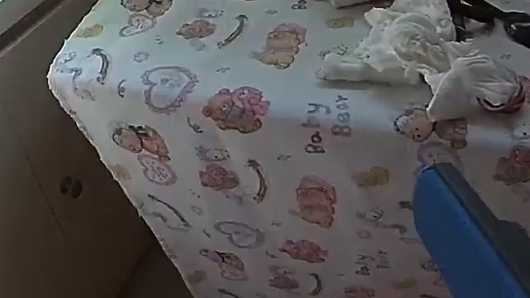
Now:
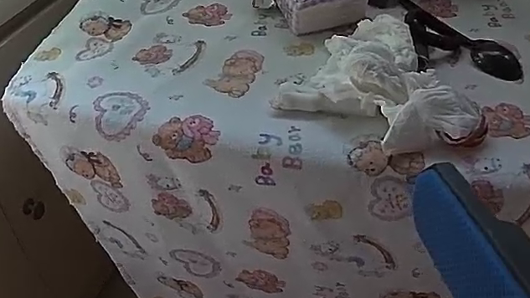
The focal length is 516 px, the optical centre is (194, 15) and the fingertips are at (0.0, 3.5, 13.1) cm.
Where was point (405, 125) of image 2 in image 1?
[448, 92]
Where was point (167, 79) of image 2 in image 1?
[212, 52]
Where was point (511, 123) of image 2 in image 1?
out of view
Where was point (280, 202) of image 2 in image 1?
[329, 170]
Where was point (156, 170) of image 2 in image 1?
[205, 141]
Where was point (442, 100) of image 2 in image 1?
[483, 68]
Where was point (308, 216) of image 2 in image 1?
[355, 183]
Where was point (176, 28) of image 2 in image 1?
[217, 2]
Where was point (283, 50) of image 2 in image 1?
[324, 23]
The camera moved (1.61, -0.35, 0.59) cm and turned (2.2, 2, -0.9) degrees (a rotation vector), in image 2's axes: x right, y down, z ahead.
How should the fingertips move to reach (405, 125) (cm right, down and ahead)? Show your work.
Same point in image 1: (448, 92)
Lens distortion: too large to triangulate
Estimated depth ≈ 22.1 cm
Right of the camera ≈ 9.8 cm
Down from the camera ≈ 5.1 cm
Offset = (right, down, depth) − fingertips = (9.8, 5.1, 22.1) − (0.0, 3.5, 13.1) = (9.8, 1.6, 9.0) cm
Between the fingers? no
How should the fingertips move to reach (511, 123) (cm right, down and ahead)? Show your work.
Same point in image 1: out of view, so can't triangulate
Estimated depth ≈ 22.9 cm
Right of the camera ≈ 16.6 cm
Down from the camera ≈ 5.7 cm
Offset = (right, down, depth) − fingertips = (16.6, 5.7, 22.9) − (0.0, 3.5, 13.1) = (16.6, 2.2, 9.8) cm
Between the fingers? no
